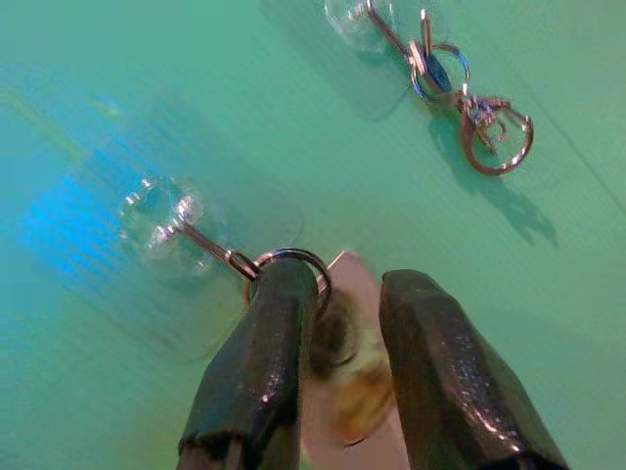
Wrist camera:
(1) Give me the depth of the keys at (337, 372).
Solution: About 4.7 inches
(2) Is the spot at (280, 335) farther from the camera than the spot at (63, 362), or is it the other way around?
Solution: The spot at (63, 362)
(3) Of the spot at (500, 228) and the spot at (6, 188), which is a longer way from the camera?
Solution: The spot at (500, 228)
(4) Give me the direct distance from the keys at (337, 372) to the spot at (280, 335).
Solution: About 2.3 inches
